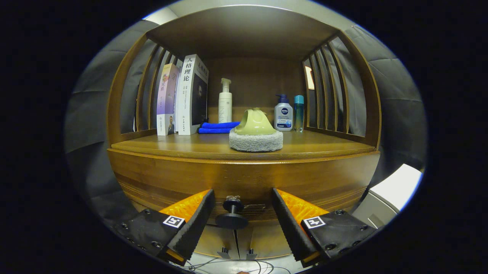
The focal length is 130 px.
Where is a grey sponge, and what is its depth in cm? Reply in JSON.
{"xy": [244, 143], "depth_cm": 15.4}
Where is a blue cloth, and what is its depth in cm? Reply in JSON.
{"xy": [231, 125], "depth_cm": 32.6}
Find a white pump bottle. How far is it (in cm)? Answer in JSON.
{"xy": [224, 95], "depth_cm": 36.1}
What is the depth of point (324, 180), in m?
0.138
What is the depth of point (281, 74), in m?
0.440
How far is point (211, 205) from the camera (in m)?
0.124
